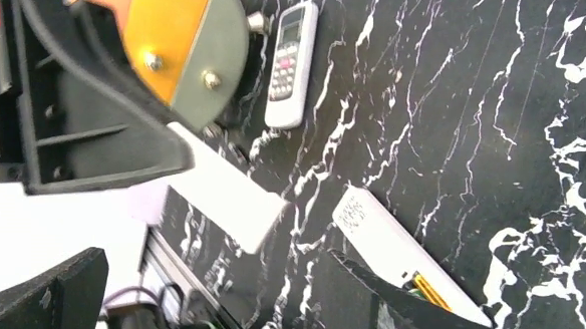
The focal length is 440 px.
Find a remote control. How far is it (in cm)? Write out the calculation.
Position in the image: (298, 19)
Edges: (282, 128), (300, 3)
Size in the image = sqrt((300 - 282)^2 + (128 - 3)^2) = 126 px
Real size: about 13.6 cm
Distance from the camera = focal length * real size / size in the image = 440 * 13.6 / 126 = 47.5 cm
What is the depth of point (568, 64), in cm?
25.6
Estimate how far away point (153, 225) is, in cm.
82.0
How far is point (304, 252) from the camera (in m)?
0.442
